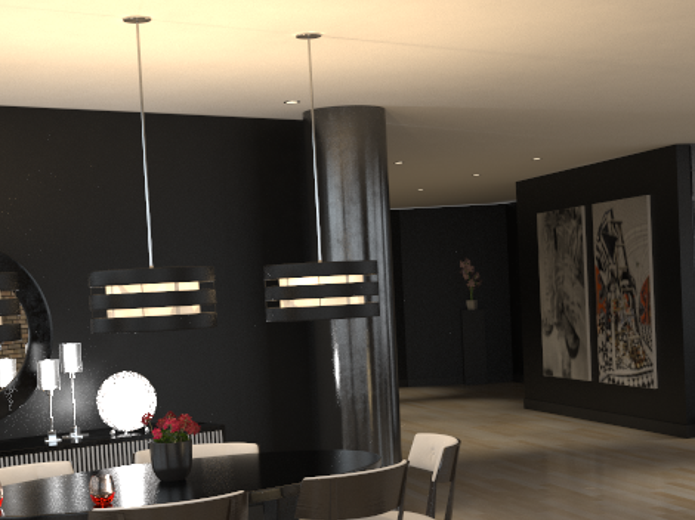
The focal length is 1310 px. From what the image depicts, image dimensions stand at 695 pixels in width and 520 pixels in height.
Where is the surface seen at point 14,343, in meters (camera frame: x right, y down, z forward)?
(-1.97, 0.50, 7.69)

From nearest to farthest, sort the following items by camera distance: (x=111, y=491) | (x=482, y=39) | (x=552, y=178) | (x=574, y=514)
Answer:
(x=111, y=491) → (x=482, y=39) → (x=574, y=514) → (x=552, y=178)

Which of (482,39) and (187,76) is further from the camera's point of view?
(187,76)

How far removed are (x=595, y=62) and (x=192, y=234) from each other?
2797 mm

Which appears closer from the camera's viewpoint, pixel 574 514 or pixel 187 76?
pixel 187 76

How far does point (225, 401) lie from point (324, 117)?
1.97m

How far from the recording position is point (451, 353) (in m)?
20.0

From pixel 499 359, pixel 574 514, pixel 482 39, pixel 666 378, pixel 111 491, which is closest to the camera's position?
pixel 111 491

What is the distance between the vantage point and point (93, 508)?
4.87m

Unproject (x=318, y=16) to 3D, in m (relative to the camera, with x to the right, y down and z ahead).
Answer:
(-0.13, -1.05, 5.76)

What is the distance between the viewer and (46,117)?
312 inches

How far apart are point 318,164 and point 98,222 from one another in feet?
4.90

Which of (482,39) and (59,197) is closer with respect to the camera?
(482,39)

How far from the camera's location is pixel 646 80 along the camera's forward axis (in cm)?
814

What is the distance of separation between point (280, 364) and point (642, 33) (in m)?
3.52

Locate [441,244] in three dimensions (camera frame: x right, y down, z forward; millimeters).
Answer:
(1435, -228, 20056)

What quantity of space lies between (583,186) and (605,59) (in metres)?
6.84

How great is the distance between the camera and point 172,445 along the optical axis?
5.48 m

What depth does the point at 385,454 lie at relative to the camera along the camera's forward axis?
336 inches

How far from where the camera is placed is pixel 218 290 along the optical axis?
8.61 m

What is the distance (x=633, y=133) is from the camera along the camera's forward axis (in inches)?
439

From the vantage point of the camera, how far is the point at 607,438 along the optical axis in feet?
40.8

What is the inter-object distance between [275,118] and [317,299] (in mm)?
3269
